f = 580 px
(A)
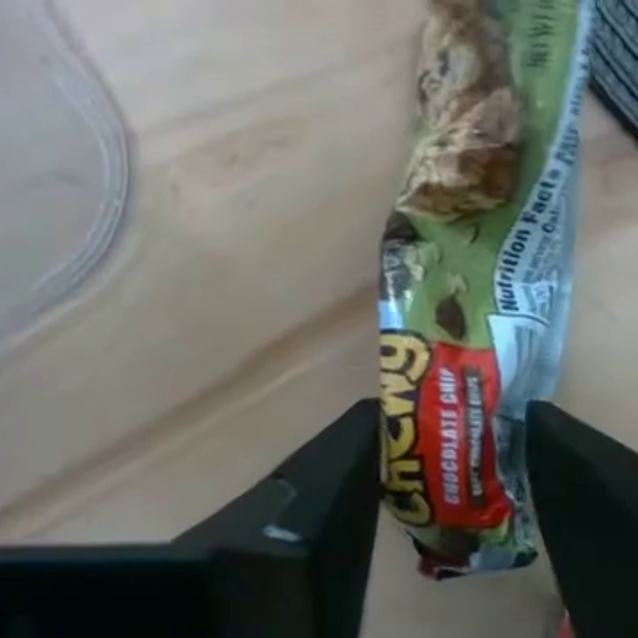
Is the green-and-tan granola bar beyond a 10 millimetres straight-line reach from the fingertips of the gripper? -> Yes.
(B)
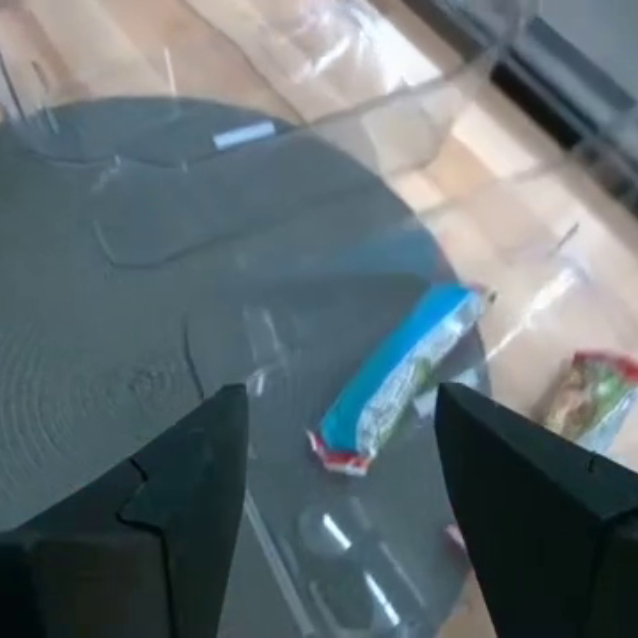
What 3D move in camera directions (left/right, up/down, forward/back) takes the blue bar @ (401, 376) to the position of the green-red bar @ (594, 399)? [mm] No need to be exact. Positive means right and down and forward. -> (97, 12, 5)
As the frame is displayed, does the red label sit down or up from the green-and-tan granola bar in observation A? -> down
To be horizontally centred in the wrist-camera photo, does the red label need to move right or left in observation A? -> left
